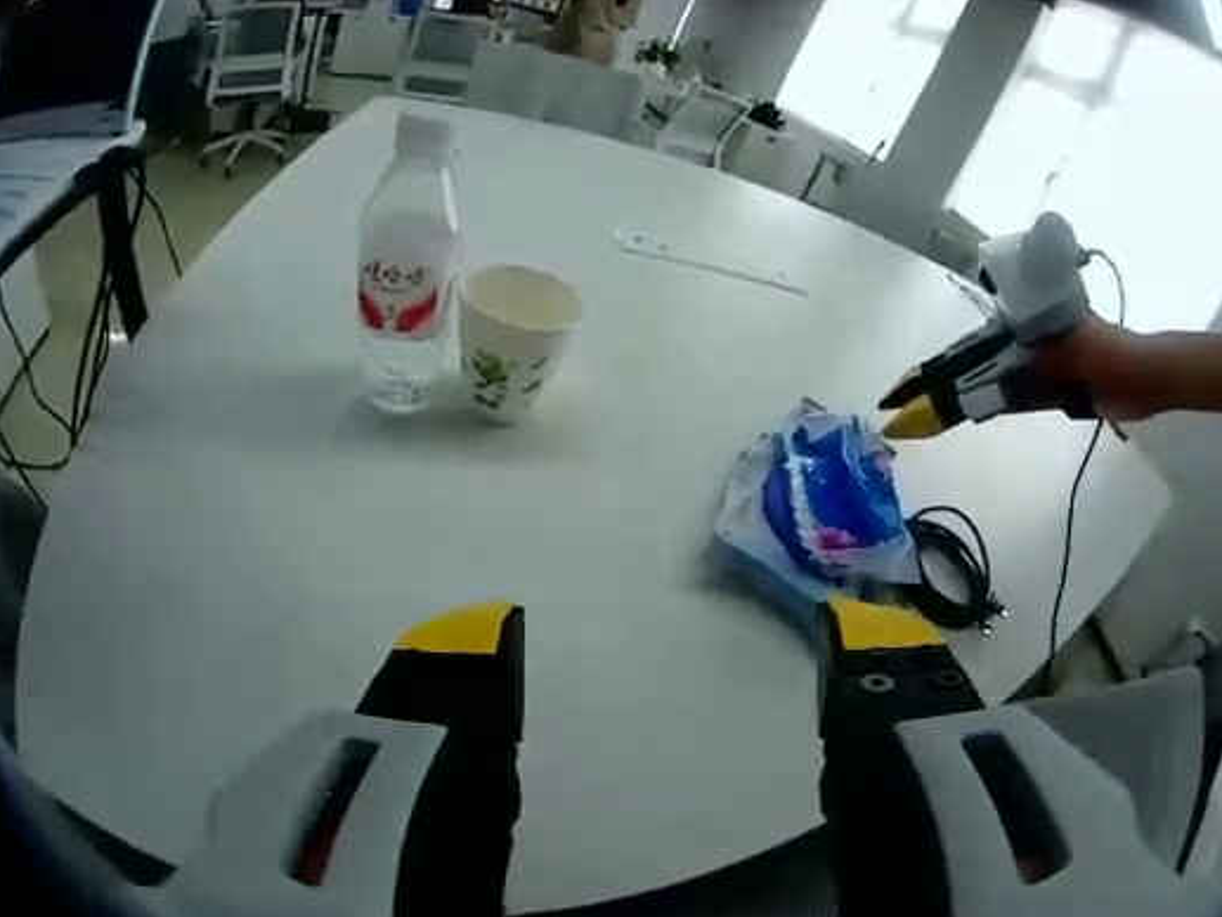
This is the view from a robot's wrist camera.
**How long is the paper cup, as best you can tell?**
Around 9.4cm

